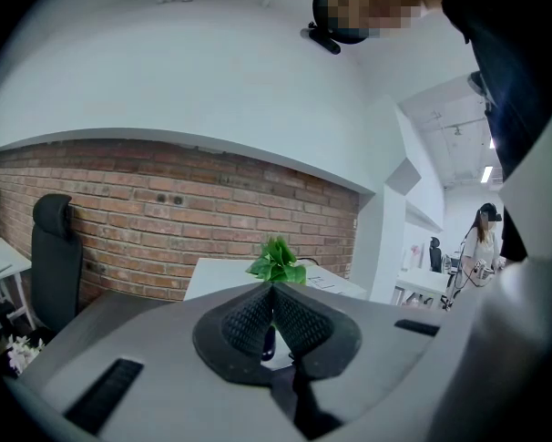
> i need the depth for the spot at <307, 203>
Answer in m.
Roughly 0.714 meters
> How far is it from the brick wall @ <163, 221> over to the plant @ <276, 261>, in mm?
Roughly 473 millimeters
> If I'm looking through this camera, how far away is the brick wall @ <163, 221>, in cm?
Roughly 45.2 centimeters
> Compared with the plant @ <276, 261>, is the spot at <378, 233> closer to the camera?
Nope
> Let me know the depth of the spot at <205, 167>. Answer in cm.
Roughly 50.7 centimeters
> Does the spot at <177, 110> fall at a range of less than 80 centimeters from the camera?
Yep
